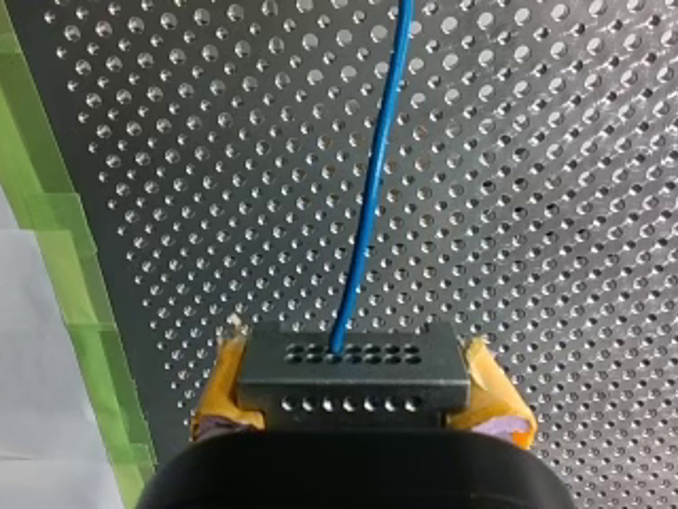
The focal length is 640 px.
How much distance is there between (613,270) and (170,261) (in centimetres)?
30.7

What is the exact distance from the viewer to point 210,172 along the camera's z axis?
420mm

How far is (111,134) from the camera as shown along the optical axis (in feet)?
1.35

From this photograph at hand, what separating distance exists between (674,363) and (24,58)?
484 mm

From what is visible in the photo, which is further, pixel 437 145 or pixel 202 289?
pixel 202 289

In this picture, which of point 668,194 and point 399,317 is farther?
point 399,317

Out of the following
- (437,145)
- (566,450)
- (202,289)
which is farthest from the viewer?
(566,450)

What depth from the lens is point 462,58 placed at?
37.1 cm

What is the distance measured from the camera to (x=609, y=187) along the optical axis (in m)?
0.40

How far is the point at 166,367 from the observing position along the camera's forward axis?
50.6 cm

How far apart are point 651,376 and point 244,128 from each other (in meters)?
0.34

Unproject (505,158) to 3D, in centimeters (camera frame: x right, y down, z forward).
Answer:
(10.4, -6.0, 39.8)

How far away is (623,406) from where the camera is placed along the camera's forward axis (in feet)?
1.60

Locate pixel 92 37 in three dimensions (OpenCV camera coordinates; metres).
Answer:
(-0.146, -0.128, 0.384)

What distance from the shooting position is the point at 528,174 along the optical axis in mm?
402

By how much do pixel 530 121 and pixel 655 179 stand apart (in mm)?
88

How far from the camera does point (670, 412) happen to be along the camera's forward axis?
48.6 centimetres

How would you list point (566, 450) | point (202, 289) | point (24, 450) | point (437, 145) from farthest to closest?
point (24, 450) → point (566, 450) → point (202, 289) → point (437, 145)

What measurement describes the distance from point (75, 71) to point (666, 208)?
14.86 inches

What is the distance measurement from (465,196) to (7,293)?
34.8 cm

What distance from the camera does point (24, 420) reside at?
1.835ft

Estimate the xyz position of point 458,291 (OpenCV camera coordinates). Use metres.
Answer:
(0.085, 0.026, 0.449)

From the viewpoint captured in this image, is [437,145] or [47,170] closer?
[437,145]
